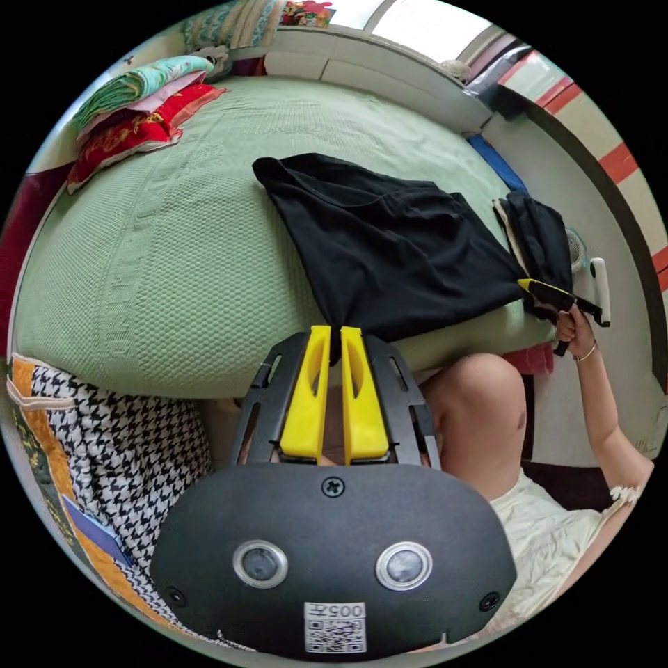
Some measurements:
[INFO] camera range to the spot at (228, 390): 220 millimetres.
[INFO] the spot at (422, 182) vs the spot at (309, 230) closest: The spot at (309, 230).
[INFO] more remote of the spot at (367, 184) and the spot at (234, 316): The spot at (367, 184).
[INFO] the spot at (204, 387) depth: 201 millimetres.
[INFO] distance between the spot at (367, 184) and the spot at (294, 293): 247 millimetres.
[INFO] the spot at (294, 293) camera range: 220 millimetres.
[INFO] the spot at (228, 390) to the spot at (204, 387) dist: 31 millimetres.
